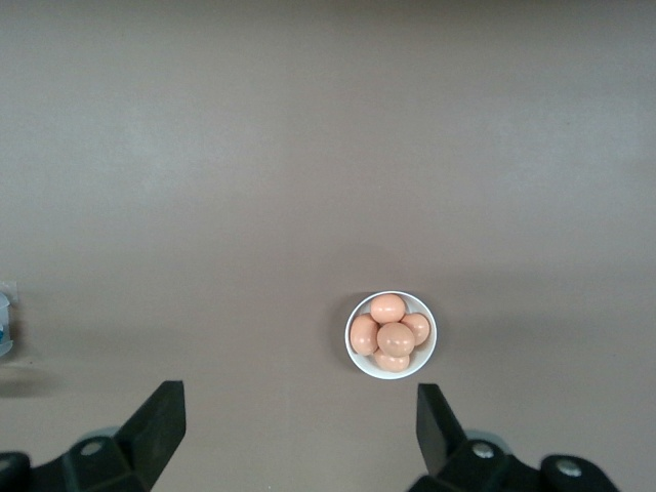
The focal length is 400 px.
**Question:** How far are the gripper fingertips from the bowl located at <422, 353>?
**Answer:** 38.8 centimeters.

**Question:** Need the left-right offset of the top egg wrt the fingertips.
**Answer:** 8.7 centimeters to the right.

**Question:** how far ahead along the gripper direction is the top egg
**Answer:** 33.5 centimeters.

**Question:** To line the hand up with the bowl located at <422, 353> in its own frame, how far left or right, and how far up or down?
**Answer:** 13.5 centimeters to the right / 12.0 centimeters down.

